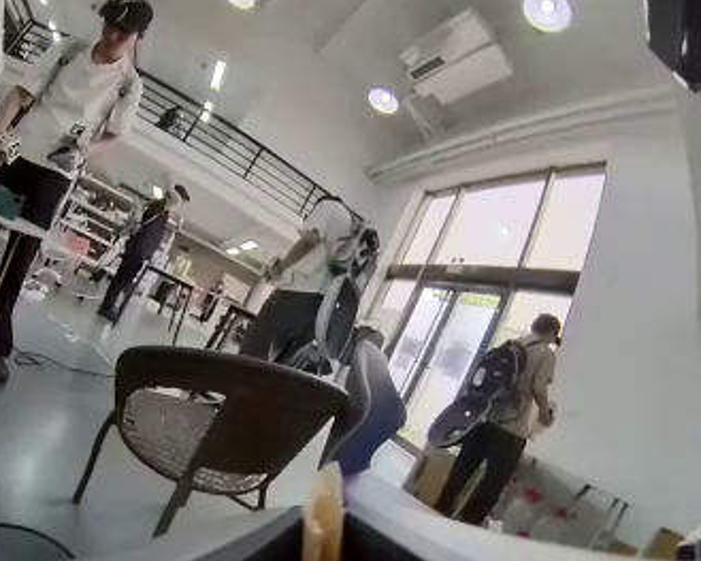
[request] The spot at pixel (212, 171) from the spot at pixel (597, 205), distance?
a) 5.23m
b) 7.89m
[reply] a) 5.23m
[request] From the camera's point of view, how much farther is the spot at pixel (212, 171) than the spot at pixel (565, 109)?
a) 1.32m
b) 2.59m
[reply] a) 1.32m
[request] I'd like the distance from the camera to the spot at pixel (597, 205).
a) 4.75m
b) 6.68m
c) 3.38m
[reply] c) 3.38m
